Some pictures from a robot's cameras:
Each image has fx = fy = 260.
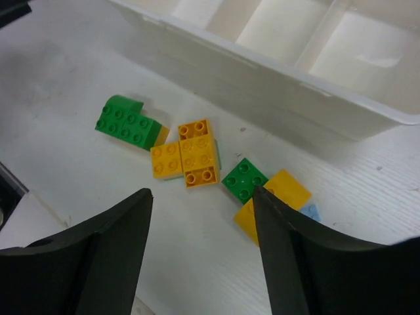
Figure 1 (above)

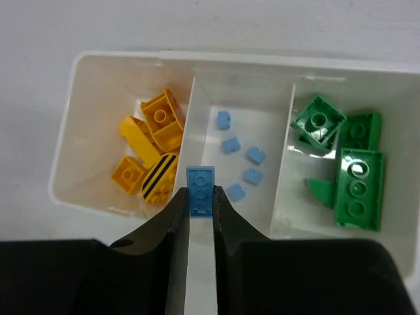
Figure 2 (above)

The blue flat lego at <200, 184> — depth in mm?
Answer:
It's about 143 mm away.
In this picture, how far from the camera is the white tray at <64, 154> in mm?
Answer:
Looks like 238 mm.
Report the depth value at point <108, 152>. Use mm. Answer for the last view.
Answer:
Maybe 288 mm.
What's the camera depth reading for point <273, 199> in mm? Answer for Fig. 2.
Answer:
That's 262 mm.
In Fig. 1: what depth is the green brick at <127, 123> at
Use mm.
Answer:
About 262 mm from the camera.
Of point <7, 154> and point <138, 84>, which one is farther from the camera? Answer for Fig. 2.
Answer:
The farther one is point <7, 154>.
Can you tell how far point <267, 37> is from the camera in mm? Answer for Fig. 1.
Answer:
It's about 272 mm away.
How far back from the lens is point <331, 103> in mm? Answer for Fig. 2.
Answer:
Its depth is about 231 mm.
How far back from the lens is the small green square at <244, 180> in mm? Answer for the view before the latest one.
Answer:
The small green square at <244, 180> sits about 228 mm away.
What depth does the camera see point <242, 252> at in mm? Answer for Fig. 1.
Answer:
Approximately 246 mm.
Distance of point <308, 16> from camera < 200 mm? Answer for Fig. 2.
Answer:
nope
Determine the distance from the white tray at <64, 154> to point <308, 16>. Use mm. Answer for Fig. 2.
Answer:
I get 285 mm.
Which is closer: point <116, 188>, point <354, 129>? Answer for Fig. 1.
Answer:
Pretty sure it's point <354, 129>.
